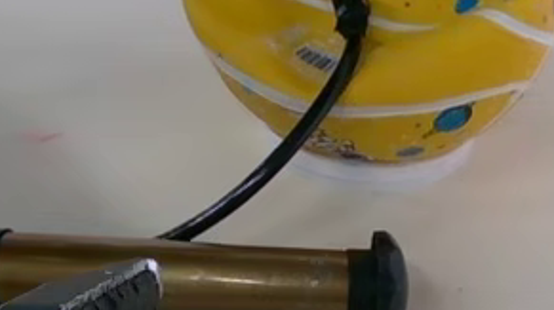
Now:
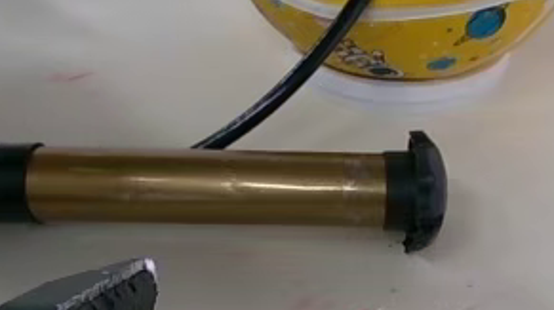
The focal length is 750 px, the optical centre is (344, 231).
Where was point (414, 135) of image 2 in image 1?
[377, 236]
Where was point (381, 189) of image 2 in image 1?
[344, 287]
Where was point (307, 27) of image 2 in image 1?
[278, 115]
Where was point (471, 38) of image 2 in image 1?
[438, 132]
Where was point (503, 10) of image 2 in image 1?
[470, 107]
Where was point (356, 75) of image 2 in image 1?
[326, 155]
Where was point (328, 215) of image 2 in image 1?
out of view
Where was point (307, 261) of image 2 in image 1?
out of view
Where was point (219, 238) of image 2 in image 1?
out of view
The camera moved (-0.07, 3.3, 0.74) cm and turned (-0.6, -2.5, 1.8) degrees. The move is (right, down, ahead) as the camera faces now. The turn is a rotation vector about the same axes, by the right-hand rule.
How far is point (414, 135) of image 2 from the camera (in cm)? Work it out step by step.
In image 1: (377, 236)
Lens distortion: small
Corrected for the turn = (377, 236) rotated by (0.6, 2.5, -1.8) degrees = (410, 227)
Disparity in y = 227 - 135 = 92 px
Pixels from centre = 227 - 231 = -4 px
Depth = (focal length * move down - pixels from centre * move ahead) / disparity = (750 * 3.3 - (-4) * 0.74) / 92 = (2475 - (-2.96)) / 92 = 2477.96 / 92 = 26.9 cm
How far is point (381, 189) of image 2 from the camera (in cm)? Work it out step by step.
In image 1: (344, 287)
Lens distortion: small
Corrected for the turn = (344, 287) rotated by (0.6, 2.5, -1.8) degrees = (378, 279)
Disparity in y = 279 - 189 = 90 px
Pixels from centre = 279 - 231 = 48 px
Depth = (focal length * move down - pixels from centre * move ahead) / disparity = (750 * 3.3 - 48 * 0.74) / 90 = (2475 - 35.52) / 90 = 2439.48 / 90 = 27.1 cm
